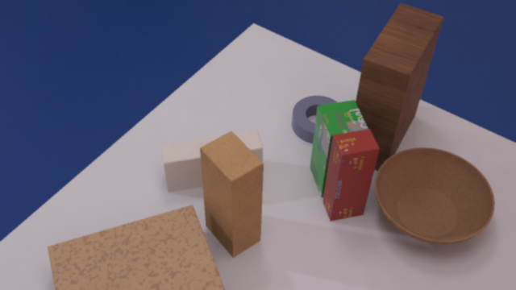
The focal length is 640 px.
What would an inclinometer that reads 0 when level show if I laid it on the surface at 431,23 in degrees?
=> 0°
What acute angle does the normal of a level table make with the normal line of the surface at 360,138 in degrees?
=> 0°
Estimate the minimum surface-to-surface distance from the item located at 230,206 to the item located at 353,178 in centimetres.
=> 7.8 centimeters
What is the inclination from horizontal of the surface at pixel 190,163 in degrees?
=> 89°
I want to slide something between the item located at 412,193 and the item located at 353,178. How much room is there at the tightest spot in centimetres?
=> 0.7 centimeters
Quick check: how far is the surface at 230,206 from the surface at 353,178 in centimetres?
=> 13.0 centimeters
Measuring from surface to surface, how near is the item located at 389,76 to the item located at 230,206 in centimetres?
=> 14.7 centimeters
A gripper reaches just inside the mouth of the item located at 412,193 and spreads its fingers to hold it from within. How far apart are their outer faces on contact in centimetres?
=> 11.9 centimeters
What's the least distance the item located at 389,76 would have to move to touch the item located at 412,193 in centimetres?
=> 0.5 centimeters
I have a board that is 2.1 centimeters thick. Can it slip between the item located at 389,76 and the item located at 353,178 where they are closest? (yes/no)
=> yes
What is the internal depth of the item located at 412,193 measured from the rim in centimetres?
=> 3.4 centimeters
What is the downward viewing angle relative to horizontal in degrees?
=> 49°
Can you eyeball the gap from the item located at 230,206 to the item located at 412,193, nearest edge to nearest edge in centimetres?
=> 12.2 centimeters
